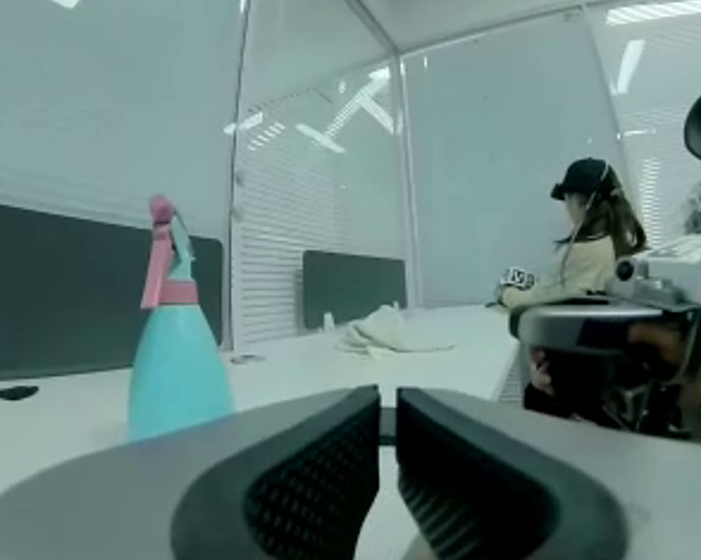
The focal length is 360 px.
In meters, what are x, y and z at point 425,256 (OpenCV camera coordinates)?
(0.405, -0.124, 1.915)

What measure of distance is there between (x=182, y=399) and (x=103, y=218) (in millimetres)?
517

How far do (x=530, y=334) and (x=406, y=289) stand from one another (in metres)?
1.55

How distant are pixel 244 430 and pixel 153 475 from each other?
0.084ft

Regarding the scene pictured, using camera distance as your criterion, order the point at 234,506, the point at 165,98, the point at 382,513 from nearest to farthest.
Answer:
1. the point at 234,506
2. the point at 382,513
3. the point at 165,98

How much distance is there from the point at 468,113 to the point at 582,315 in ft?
6.29

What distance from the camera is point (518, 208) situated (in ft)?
5.53

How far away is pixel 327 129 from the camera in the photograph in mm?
1260

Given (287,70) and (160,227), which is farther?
(287,70)

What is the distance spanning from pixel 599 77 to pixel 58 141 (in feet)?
7.23

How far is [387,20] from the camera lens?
1815mm

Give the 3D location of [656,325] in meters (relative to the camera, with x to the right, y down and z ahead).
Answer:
(0.203, 0.039, 0.196)

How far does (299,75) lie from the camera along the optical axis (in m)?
1.11

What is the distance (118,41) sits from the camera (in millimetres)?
572

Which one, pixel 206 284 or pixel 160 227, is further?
pixel 206 284

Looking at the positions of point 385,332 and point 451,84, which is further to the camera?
point 451,84

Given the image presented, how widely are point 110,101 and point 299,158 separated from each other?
612 millimetres

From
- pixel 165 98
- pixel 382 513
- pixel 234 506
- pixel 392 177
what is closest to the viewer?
pixel 234 506

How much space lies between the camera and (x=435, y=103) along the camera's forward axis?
1.88 m

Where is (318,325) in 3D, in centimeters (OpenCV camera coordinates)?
(-9.8, 13.9, 111.0)

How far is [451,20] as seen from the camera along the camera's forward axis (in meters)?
1.76

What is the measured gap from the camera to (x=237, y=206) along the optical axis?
87.1cm

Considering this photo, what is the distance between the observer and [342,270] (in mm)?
1244
